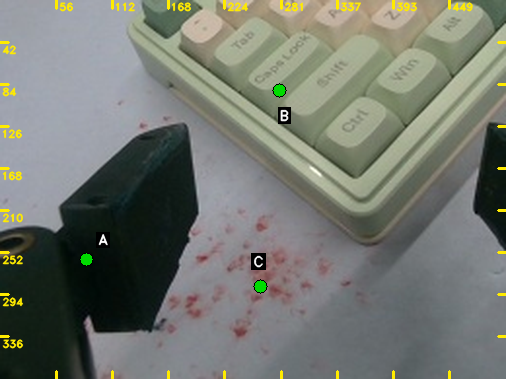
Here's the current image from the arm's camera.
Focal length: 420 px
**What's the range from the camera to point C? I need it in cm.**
14.2 cm.

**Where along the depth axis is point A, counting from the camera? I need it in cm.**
7.9 cm.

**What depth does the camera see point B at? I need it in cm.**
13.9 cm.

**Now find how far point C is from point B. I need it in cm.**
6.6 cm.

